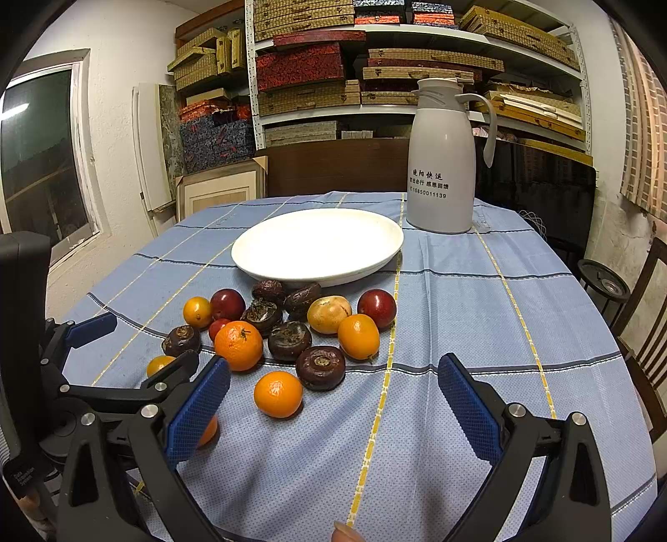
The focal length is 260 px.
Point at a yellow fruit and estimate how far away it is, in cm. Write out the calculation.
Position in the image: (327, 311)
Endpoints: (314, 329), (342, 296)
Apparent size = √((342 - 314)² + (329 - 296)²) = 43 px
True size ≈ 4.1 cm
Depth = focal length × true size / apparent size = 260 × 4.1 / 43 = 24.8 cm
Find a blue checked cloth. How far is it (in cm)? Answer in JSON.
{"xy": [276, 480], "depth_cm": 13.1}
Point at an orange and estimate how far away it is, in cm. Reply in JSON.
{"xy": [279, 390], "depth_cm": 16.7}
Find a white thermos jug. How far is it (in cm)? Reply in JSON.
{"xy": [441, 159], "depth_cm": 37.9}
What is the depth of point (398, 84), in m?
0.934
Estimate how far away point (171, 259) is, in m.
0.442
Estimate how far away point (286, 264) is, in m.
0.365
